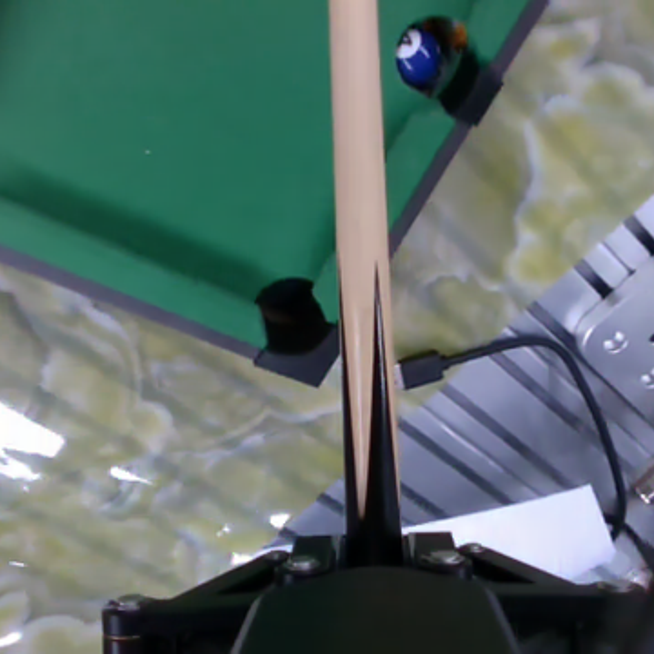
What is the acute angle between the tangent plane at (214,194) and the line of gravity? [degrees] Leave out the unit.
88
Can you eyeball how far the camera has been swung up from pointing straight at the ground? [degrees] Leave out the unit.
32
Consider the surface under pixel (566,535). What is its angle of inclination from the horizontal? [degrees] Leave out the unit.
13
